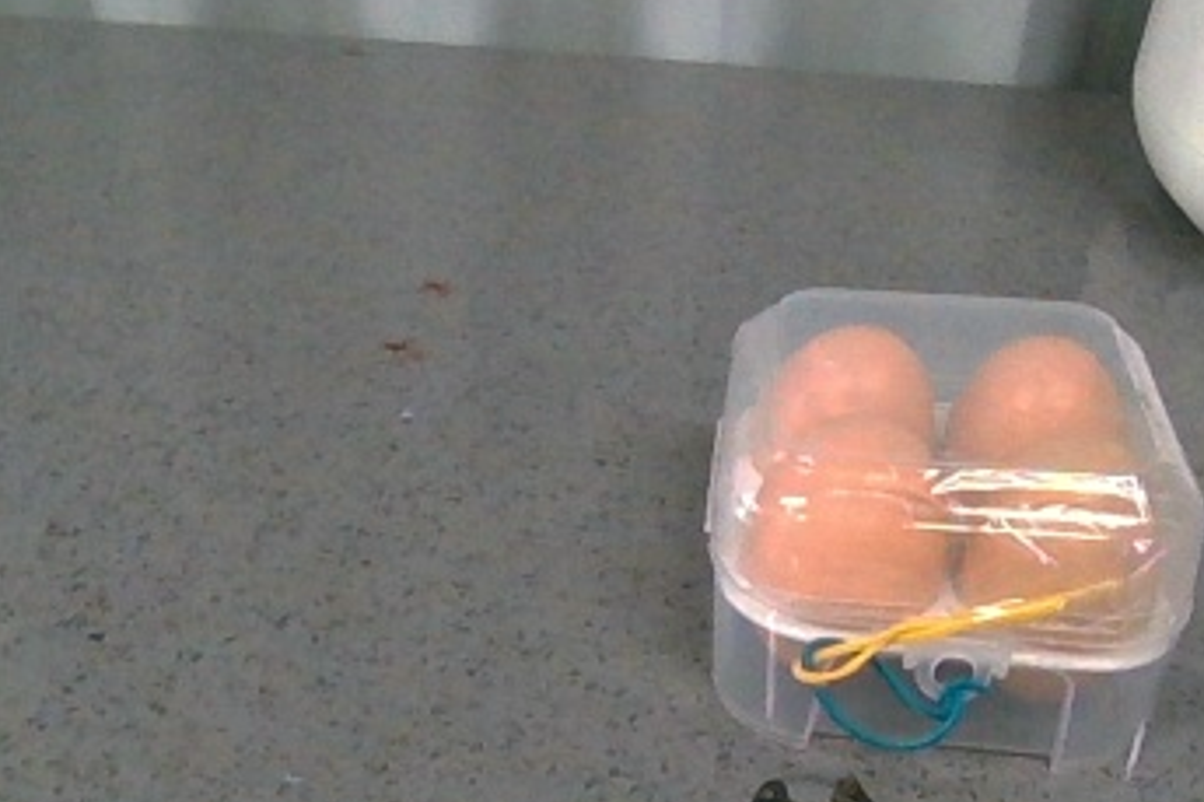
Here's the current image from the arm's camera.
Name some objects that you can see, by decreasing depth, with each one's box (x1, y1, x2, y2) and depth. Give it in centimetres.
- brown egg: [766, 326, 934, 459]; 31.6 cm
- brown egg: [945, 336, 1124, 466]; 31.2 cm
- yellow rubber band: [791, 578, 1127, 686]; 28.2 cm
- clear plastic egg container: [707, 291, 1204, 770]; 28.0 cm
- blue rubber band: [802, 637, 990, 753]; 28.0 cm
- brown egg: [738, 420, 952, 623]; 27.8 cm
- brown egg: [945, 438, 1155, 620]; 27.4 cm

